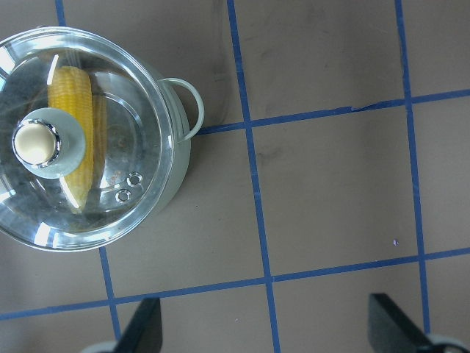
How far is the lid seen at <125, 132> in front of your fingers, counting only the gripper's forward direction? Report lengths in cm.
26.9 centimetres

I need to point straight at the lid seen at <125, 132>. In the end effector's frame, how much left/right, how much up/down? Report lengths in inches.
left by 5.9 inches, up by 3.5 inches

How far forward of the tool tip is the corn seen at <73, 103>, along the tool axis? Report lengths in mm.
252 millimetres

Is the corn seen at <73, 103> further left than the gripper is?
yes

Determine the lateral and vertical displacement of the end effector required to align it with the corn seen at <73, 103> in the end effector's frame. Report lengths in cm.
left by 20.6 centimetres, up by 12.2 centimetres

